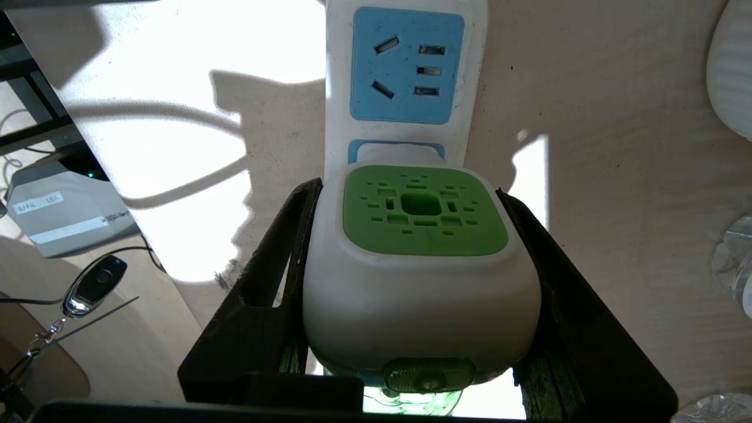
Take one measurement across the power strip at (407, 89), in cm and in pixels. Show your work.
Real size ~ 5.7 cm
Endpoints: (326, 88), (475, 90)
Apparent size = sqrt((475 - 326)**2 + (90 - 88)**2) = 149 px
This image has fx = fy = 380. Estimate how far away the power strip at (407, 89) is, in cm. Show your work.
Distance from the camera = focal length * real size / apparent size = 380 * 5.7 / 149 = 14.5 cm
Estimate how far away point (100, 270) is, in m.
0.360
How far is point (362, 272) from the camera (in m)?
0.075
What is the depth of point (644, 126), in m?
0.171
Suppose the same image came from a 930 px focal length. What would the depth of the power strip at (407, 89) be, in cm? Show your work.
Distance from the camera = focal length * real size / apparent size = 930 * 5.7 / 149 = 35.6 cm
